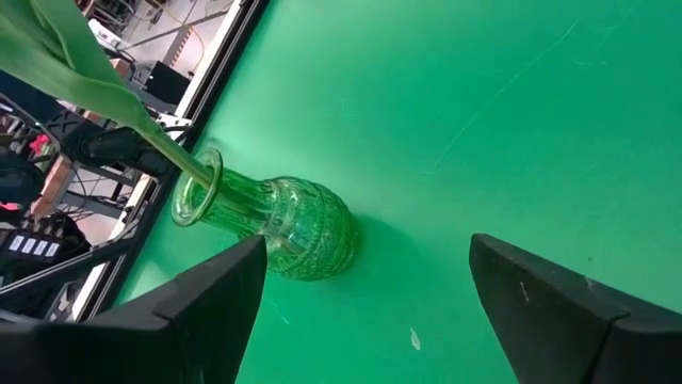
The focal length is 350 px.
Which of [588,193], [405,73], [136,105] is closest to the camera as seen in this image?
[136,105]

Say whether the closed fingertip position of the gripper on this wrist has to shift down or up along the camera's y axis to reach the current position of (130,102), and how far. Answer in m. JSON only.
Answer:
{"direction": "up", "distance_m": 0.057}

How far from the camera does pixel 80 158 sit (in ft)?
1.610

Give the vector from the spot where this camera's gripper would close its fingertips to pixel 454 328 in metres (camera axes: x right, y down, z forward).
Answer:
(0.058, 0.064, 0.096)

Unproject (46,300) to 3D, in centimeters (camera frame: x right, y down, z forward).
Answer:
(-170.9, 65.1, 199.9)

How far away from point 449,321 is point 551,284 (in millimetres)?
149

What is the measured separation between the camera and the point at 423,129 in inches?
10.86

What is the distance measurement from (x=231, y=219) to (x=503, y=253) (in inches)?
6.41

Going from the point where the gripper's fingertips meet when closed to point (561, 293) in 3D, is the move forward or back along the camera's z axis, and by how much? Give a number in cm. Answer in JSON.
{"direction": "back", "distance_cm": 3.8}

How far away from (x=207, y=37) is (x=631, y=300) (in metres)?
4.070

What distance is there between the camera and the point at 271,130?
0.435 m

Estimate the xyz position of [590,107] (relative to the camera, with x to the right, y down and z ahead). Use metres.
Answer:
(0.147, -0.048, 0.201)

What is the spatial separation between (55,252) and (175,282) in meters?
2.153

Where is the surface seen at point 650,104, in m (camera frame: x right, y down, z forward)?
(0.166, -0.045, 0.183)

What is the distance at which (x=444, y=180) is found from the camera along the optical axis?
0.809ft

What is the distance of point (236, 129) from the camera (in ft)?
1.656

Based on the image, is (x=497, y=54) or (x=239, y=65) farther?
(x=239, y=65)

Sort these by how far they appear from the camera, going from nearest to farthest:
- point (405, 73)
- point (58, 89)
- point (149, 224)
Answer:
point (58, 89)
point (405, 73)
point (149, 224)

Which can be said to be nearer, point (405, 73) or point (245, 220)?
point (245, 220)

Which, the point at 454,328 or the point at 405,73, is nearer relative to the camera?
the point at 454,328

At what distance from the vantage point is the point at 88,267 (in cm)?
53.7

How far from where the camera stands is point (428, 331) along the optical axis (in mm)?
214

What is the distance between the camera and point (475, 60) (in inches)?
10.58

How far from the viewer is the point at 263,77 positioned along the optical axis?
1.670ft

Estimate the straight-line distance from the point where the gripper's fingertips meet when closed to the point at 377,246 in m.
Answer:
0.157

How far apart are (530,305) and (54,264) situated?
2211 millimetres
